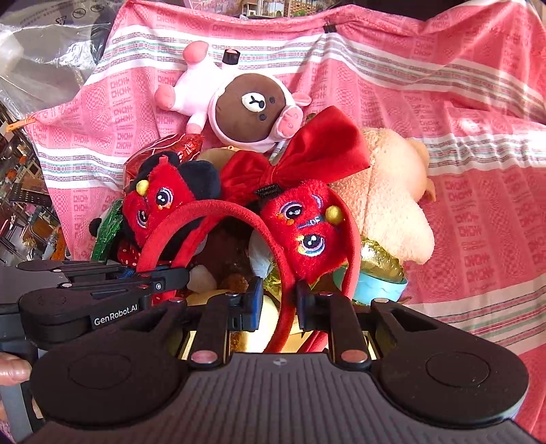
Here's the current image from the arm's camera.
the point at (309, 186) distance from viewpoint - 6.6 inches.
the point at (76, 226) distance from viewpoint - 15.4 inches.
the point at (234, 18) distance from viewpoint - 13.3 inches.
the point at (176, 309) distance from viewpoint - 3.2 inches.
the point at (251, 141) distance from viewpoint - 14.4 inches.
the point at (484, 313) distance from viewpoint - 7.7 inches.
